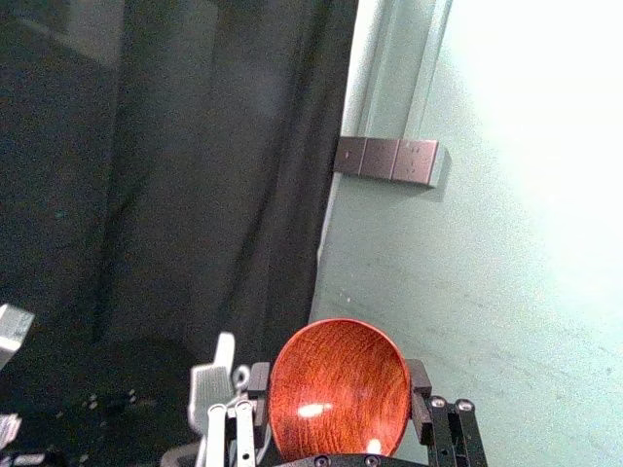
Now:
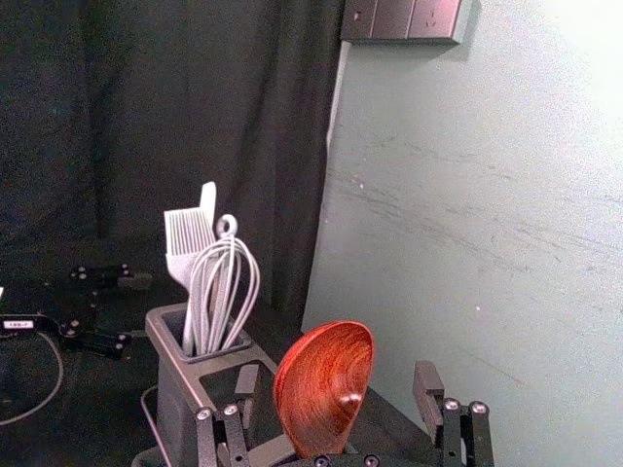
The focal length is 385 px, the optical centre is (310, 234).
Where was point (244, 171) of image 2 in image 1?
[239, 281]
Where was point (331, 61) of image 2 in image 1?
[323, 188]
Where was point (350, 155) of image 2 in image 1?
[338, 270]
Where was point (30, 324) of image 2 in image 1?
[41, 458]
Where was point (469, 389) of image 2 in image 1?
out of view
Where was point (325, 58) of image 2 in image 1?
[318, 186]
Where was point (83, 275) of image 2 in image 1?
[93, 405]
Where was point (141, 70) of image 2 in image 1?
[156, 192]
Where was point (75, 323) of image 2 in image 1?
[85, 457]
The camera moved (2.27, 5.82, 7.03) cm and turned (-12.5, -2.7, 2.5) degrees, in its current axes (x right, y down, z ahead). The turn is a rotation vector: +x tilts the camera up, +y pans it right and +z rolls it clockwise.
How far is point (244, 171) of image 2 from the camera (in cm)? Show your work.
In image 1: (239, 281)
Lens distortion: small
Without the rotation = (239, 281) rotated by (12.5, 2.7, -2.5) degrees = (258, 199)
Disparity in y = 199 - 171 = 28 px
Pixels from centre = 199 - 234 = -35 px
Depth = (focal length * move down - pixels from centre * move ahead) / disparity = (385 * 5.82 - (-35) * 7.03) / 28 = (2240.7 - (-246.05)) / 28 = 2486.75 / 28 = 88.8 cm
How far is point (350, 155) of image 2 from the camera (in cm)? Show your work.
In image 1: (338, 270)
Lens distortion: small
Without the rotation = (338, 270) rotated by (12.5, 2.7, -2.5) degrees = (356, 184)
Disparity in y = 184 - 155 = 29 px
Pixels from centre = 184 - 234 = -50 px
Depth = (focal length * move down - pixels from centre * move ahead) / disparity = (385 * 5.82 - (-50) * 7.03) / 29 = (2240.7 - (-351.5)) / 29 = 2592.2 / 29 = 89.4 cm
